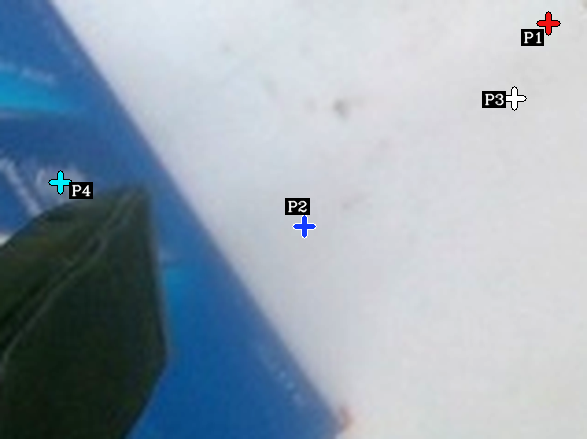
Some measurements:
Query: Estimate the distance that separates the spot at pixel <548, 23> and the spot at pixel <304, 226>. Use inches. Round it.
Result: 5 in.
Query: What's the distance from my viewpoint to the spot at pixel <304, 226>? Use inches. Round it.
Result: 14 in.
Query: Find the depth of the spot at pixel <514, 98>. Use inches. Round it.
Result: 13 in.
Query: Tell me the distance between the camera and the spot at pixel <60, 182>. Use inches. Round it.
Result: 10 in.
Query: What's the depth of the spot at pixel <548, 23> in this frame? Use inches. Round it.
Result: 13 in.
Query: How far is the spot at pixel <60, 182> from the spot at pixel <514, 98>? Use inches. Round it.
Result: 7 in.
